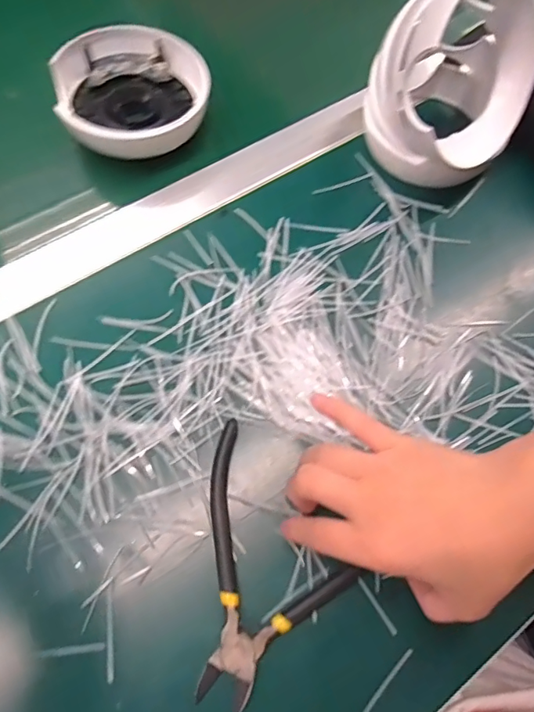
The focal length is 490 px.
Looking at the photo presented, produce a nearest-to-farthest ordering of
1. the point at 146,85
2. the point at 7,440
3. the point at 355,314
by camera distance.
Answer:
the point at 7,440, the point at 355,314, the point at 146,85

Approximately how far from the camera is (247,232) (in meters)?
0.376

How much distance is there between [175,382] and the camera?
1.053 feet

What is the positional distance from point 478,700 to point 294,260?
34.0cm

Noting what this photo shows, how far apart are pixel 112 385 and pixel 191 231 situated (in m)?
0.132

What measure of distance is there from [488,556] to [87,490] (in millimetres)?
222

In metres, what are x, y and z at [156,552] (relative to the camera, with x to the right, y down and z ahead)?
(-0.064, 0.115, 0.282)

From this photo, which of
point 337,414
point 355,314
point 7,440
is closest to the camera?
point 337,414

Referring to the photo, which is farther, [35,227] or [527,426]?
[35,227]

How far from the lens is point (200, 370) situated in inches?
12.81

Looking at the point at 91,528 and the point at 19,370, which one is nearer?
the point at 91,528

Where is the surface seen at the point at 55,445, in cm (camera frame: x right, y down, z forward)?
(-12.9, 5.5, 30.3)

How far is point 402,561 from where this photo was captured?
223mm

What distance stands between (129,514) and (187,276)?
166 mm

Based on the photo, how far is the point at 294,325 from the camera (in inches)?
13.31

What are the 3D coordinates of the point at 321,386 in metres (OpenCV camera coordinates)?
(0.036, 0.021, 0.321)

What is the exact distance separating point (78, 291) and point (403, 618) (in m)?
0.295

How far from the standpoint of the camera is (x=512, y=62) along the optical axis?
0.358 metres

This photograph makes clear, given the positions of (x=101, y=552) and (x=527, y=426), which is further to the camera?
(x=527, y=426)

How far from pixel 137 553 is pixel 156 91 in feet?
1.184

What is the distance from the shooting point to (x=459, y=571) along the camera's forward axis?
0.220 meters

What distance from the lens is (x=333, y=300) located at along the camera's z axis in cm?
35.0

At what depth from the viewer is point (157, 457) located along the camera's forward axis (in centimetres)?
30.0
